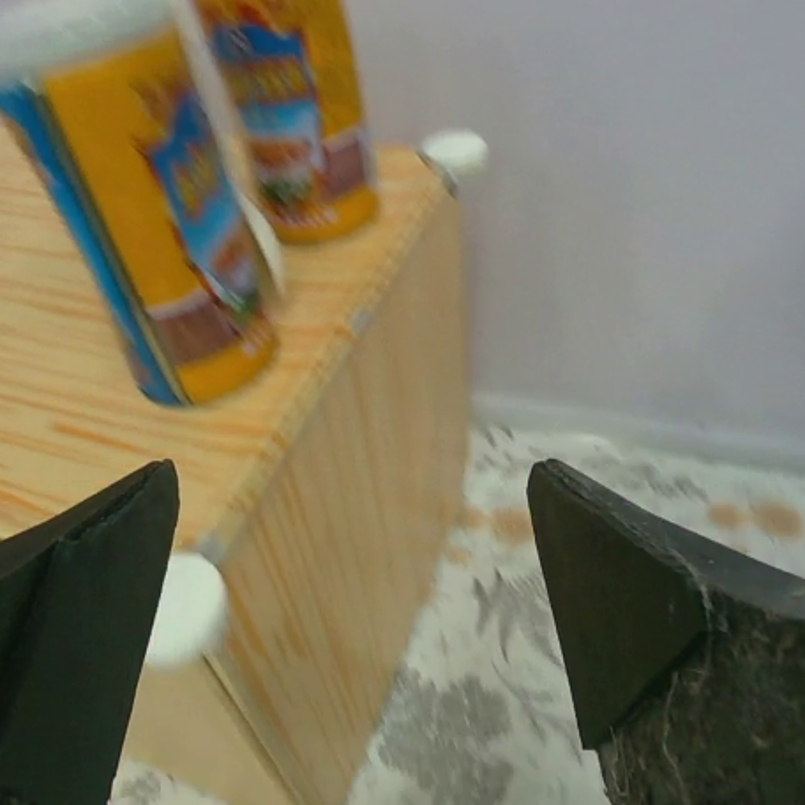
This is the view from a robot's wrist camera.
Which direction, right or left, would you tug the pull-tab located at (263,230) to get it nearer the middle of the image?
a. left
b. right
Answer: b. right
To approach the white corner knob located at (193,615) from its side facing away from the gripper, should you come in from the right or left, in the camera's view?
a. right
b. left
Answer: b. left
Which vertical line of a 3x3 composition grid lies closer to the white corner knob: right or left?
a. right
b. left
Answer: b. left
If the pull-tab were pushed directly toward the centre of the photo, which way would it move in the image, left or right?
a. right
b. left
Answer: a. right
